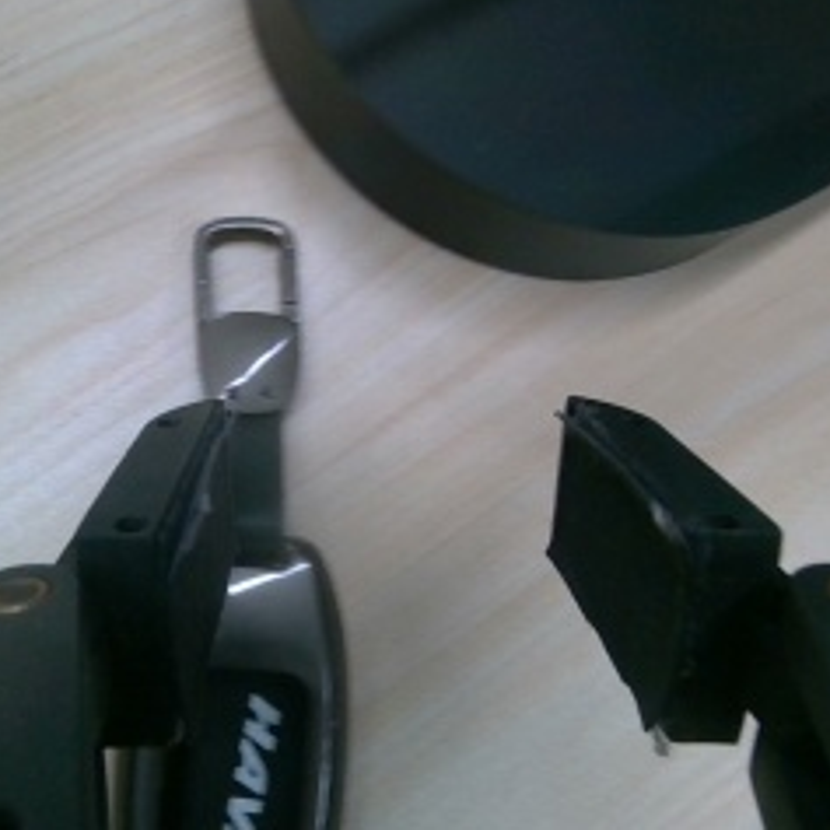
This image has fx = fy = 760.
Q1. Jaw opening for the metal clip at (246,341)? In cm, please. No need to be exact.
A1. 2 centimeters

